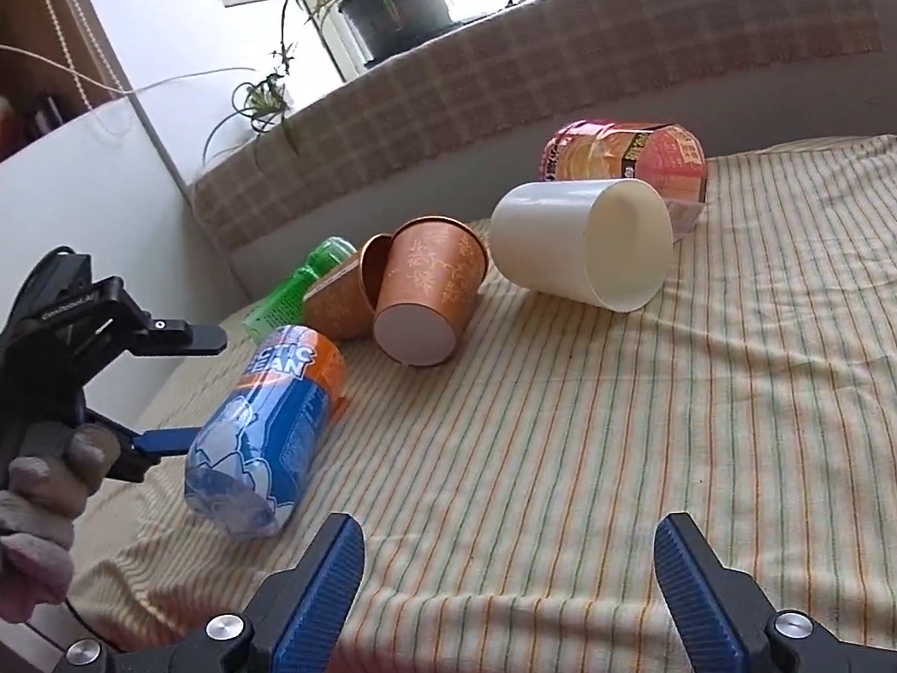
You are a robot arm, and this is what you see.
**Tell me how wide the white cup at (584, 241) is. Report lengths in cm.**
About 6.5 cm.

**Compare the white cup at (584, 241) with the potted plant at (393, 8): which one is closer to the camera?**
The white cup.

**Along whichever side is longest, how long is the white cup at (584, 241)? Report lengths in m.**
About 0.109 m.

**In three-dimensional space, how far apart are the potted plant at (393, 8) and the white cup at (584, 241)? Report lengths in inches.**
About 21.0 in.

